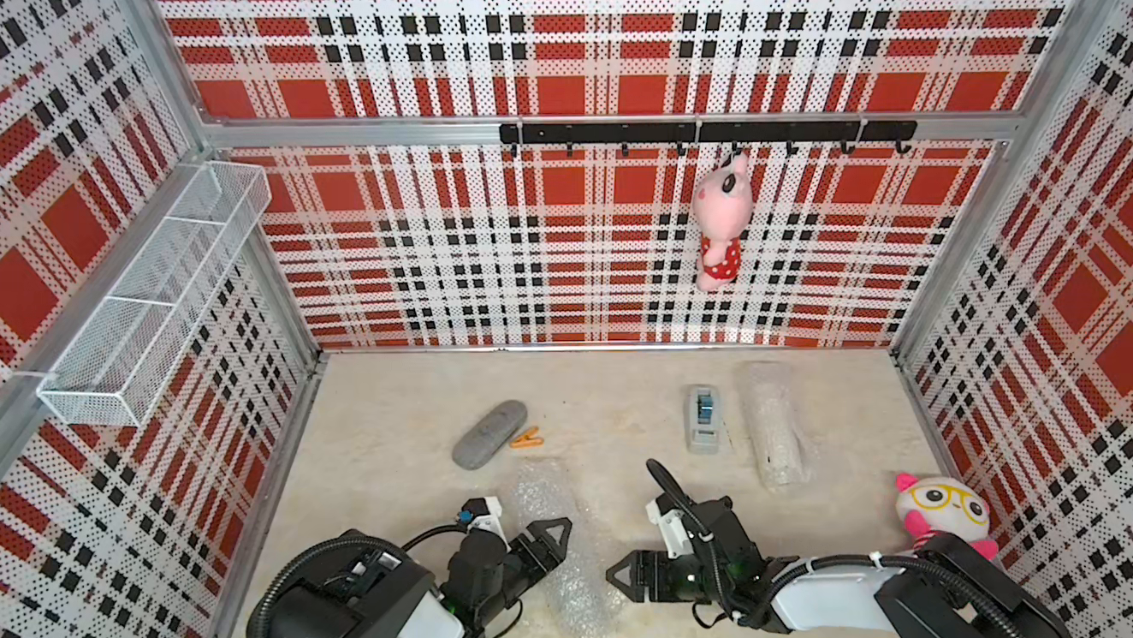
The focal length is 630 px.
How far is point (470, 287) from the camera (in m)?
1.179
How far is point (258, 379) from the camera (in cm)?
110.4
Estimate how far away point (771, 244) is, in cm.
111.5
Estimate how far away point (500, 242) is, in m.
1.101
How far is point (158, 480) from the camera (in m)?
0.842
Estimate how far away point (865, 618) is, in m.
0.561
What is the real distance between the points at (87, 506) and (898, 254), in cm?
126.0
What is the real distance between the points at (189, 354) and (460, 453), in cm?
42.4
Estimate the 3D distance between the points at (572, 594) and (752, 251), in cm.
68.6
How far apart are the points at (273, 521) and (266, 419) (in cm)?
21.6
